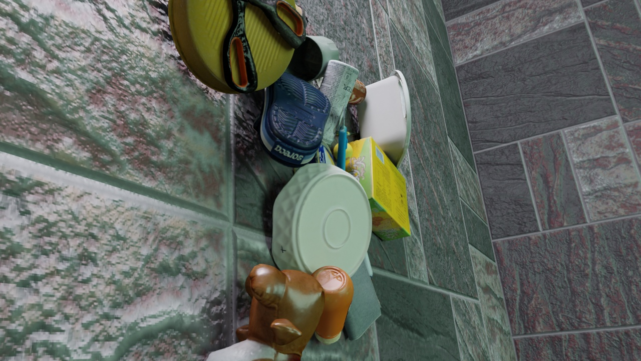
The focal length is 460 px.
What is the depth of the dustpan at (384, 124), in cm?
110.7
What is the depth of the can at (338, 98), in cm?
83.2
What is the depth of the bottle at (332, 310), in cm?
67.3
